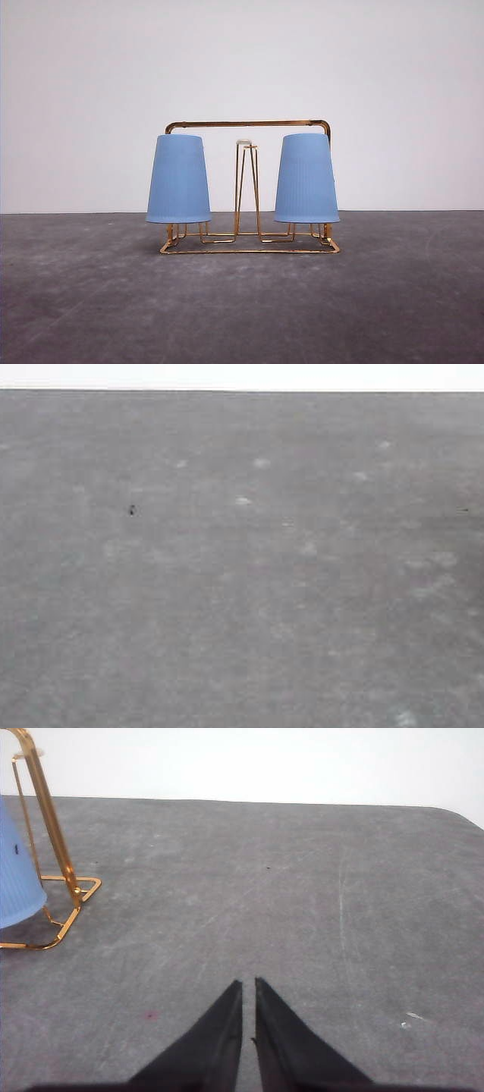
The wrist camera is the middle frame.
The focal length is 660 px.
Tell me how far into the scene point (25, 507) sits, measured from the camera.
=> It's 47.1 centimetres away.
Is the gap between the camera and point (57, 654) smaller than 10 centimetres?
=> no
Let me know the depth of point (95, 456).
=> About 55.2 centimetres from the camera.
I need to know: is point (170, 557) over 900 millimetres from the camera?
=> no
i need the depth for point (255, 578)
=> Close to 38.6 centimetres.
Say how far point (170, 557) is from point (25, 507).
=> Close to 12.6 centimetres.
